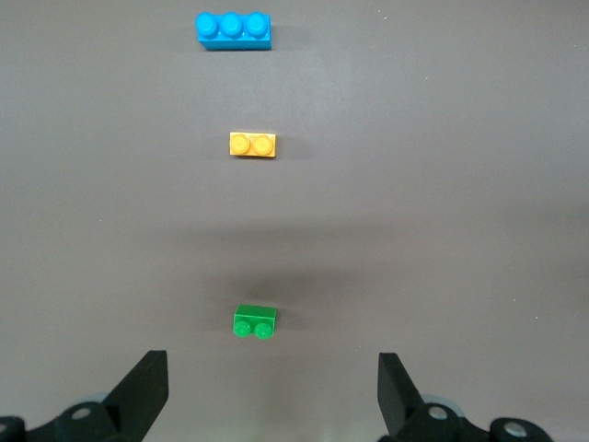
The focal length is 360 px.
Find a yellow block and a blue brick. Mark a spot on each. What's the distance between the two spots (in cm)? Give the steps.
Yellow block: pixel (244, 143), depth ≈ 48.5 cm
Blue brick: pixel (230, 31), depth ≈ 45.1 cm
Offset across the image ≈ 13.5 cm
Depth offset = 48.5 - 45.1 = 3.4 cm
Total distance = sqrt(offset across the image^2 + depth offset^2) = sqrt(13.5^2 + 3.4^2) = 13.9 cm
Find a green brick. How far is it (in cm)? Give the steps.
Position in the image: (256, 319)
Opposite edges: (233, 320), (274, 322)
Size in the image = sqrt((274 - 233)^2 + (322 - 320)^2) = 41 px
True size ≈ 6.2 cm
Distance = focal length * true size / size in the image = 360 * 6.2 / 41 = 54.4 cm
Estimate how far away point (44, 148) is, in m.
0.524
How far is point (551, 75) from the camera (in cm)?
51.4
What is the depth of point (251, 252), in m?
0.564
